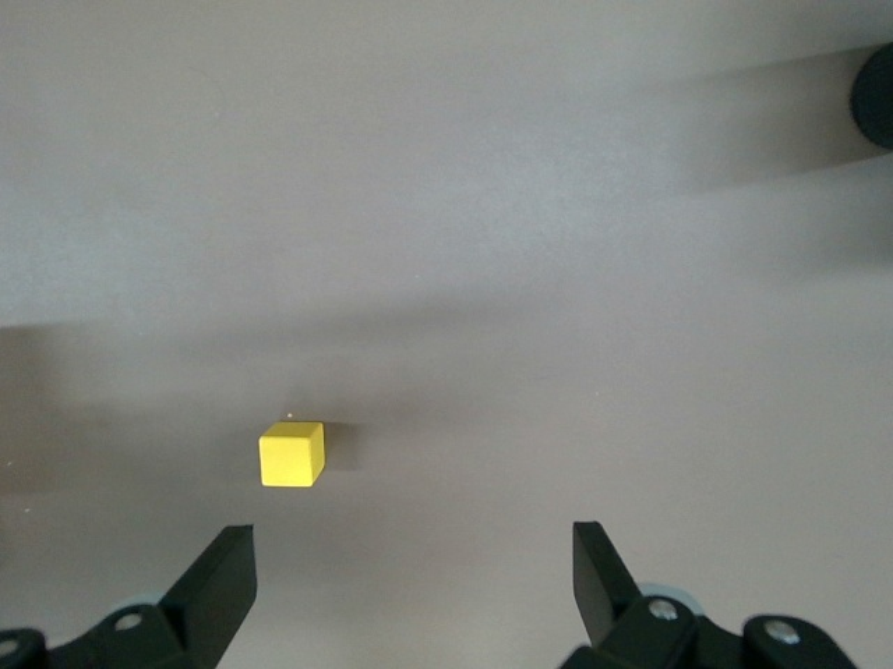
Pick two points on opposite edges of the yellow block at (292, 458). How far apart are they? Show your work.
Physical span ≈ 6.2 cm
Endpoints: (292, 423), (292, 485)
Span in pixels = 485 - 423 = 62 px
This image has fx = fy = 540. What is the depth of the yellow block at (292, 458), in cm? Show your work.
Depth = focal length · physical span / span in pixels = 540 · 6.2 / 62 = 54.0 cm
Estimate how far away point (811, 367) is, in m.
0.52
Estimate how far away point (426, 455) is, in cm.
55.2
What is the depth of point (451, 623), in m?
0.58
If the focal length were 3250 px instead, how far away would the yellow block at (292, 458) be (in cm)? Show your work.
Depth = focal length · physical span / span in pixels = 3250 · 6.2 / 62 = 325.0 cm
